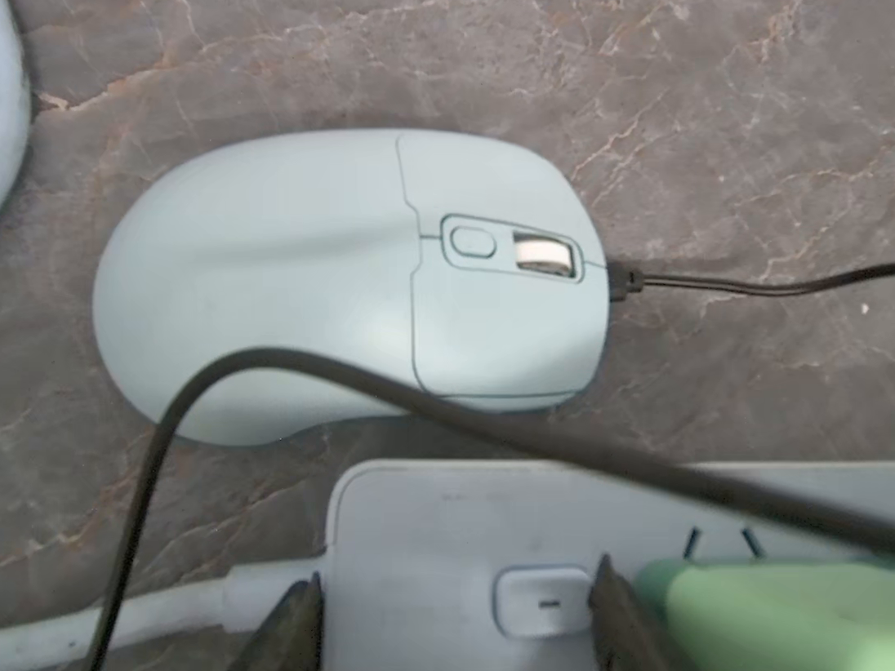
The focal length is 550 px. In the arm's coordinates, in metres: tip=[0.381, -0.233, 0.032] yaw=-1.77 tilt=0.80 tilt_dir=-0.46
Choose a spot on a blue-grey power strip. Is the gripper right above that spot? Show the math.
Blue-grey power strip: pixel (422, 644)
Spot straight below the gripper: (455, 600)
Gap right in the image ≈ -0.006 m
Gap up in the image ≈ -0.004 m
Image right, in the arm's axes = (cos(yaw), sin(yaw)) = (cos(-1.77), sin(-1.77)) = (-0.198, -0.980)
Image up, in the arm's axes = (-sin(yaw), cos(yaw)) = (0.980, -0.198)
Move = gap right × image right + gap up × image up = -0.006 × (-0.198, -0.980) + (-0.004) × (0.980, -0.198) = (-0.003, 0.007) m
Goal = tip + move = (0.381, -0.233) + (-0.003, 0.007) = (0.378, -0.226) m
Distance to move = √((-0.003)² + 0.007²) = 0.008 m
Lined up (within 0.02 m)? 0.008 < 0.02, so yes
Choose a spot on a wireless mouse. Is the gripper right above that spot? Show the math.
Wireless mouse: pixel (345, 280)
Spot straight below the gripper: (455, 600)
Gap right in the image ≈ -0.022 m
Gap up in the image ≈ 0.051 m
Image right, in the arm's axes = (cos(yaw), sin(yaw)) = (cos(-1.77), sin(-1.77)) = (-0.198, -0.980)
Image up, in the arm's axes = (-sin(yaw), cos(yaw)) = (0.980, -0.198)
Move = gap right × image right + gap up × image up = -0.022 × (-0.198, -0.980) + 0.051 × (0.980, -0.198) = (0.054, 0.011) m
Goal = tip + move = (0.381, -0.233) + (0.054, 0.011) = (0.435, -0.222) m
Distance to move = √(0.054² + 0.011²) = 0.055 m
Lined up (within 0.02 m)? 0.055 ≥ 0.02, so no
